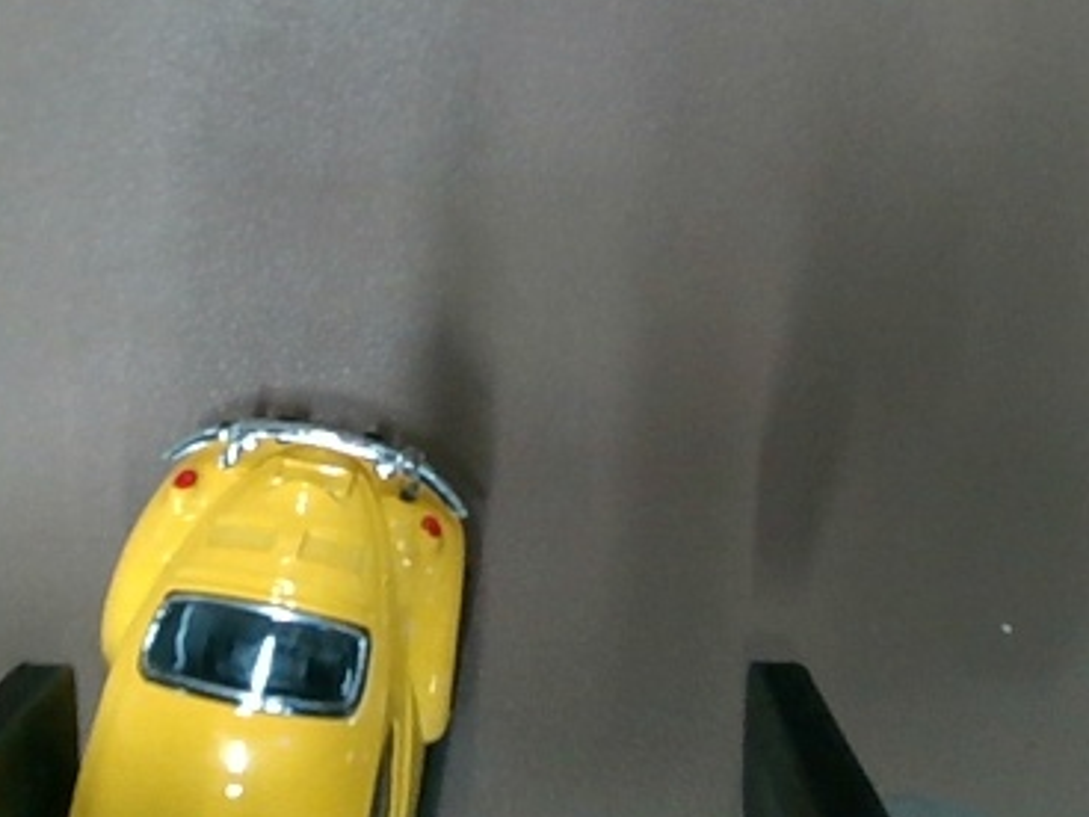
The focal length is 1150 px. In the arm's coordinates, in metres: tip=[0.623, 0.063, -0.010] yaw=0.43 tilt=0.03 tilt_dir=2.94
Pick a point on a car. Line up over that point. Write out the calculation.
Car: at (279, 640)
Spot straight below the gripper: (416, 689)
Offset right in the picture ≈ -0.012 m
Offset up in the picture ≈ 0.022 m
Picture right, in the arm's axes = (cos(yaw), sin(yaw)) = (cos(0.43), sin(0.43)) = (0.909, 0.417)
Picture up, in the arm's axes = (-sin(yaw), cos(yaw)) = (-0.417, 0.909)
Move = offset right × picture right + offset up × picture up = -0.012 × (0.909, 0.417) + 0.022 × (-0.417, 0.909) = (-0.020, 0.015) m
Target = tip + move = (0.623, 0.063) + (-0.020, 0.015) = (0.603, 0.078) m
Distance to move = √((-0.020)² + 0.015²) = 0.025 m
Lined up already (within 0.02 m)? 0.025 ≥ 0.02, so no
